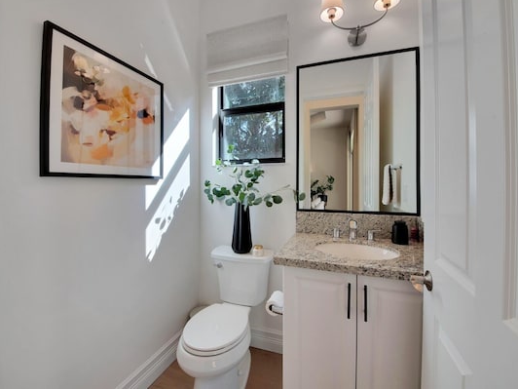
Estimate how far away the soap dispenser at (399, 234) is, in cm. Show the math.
Endpoints: (399, 220), (399, 244)
True size ≈ 13.6 cm
Size in the image = 244 − 220 = 24 px
Focal length ≈ 240 px
Depth = focal length × true size / size in the image = 240 × 13.6 / 24 = 136.0 cm
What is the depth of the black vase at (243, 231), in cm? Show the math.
Endpoints: (242, 203), (241, 254)
True size ≈ 35.7 cm
Size in the image = √((242 − 241)² + (254 − 203)²) = 51 px
Depth = focal length × true size / size in the image = 240 × 35.7 / 51 = 168.0 cm
